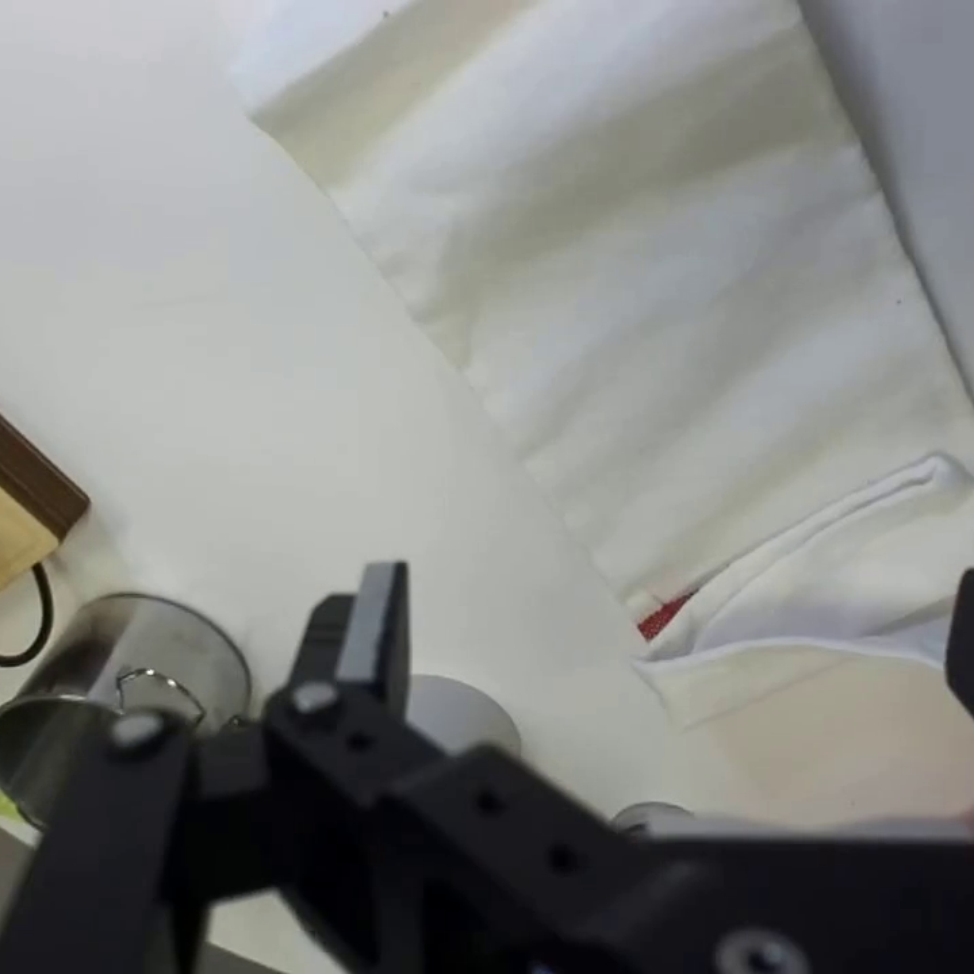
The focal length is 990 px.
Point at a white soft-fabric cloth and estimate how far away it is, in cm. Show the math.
Pixel: (581, 157)
Endpoints: (490, 415), (861, 153)
Size in pixels = sqrt((861 - 490)^2 + (415 - 153)^2) = 454 px
Real size: about 14.3 cm
Depth = focal length * real size / size in pixels = 990 * 14.3 / 454 = 31.2 cm
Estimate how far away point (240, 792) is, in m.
0.109
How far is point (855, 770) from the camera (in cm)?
43.4
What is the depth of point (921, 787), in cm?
43.4
